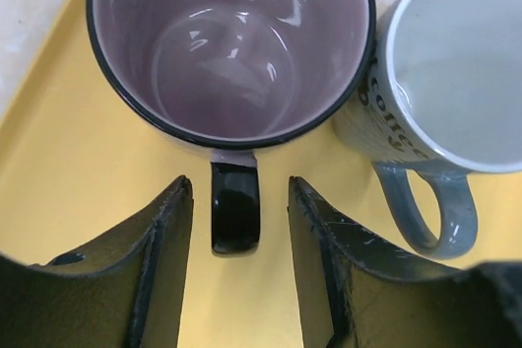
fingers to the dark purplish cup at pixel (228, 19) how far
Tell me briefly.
Estimated at 8 centimeters.
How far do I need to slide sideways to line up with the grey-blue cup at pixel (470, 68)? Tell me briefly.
Something like 10 centimeters to the right.
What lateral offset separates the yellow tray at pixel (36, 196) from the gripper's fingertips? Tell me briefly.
Something like 10 centimeters to the left.
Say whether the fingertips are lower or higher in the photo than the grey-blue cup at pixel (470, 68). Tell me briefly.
The fingertips are lower in the photo.
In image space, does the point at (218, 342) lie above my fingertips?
No.
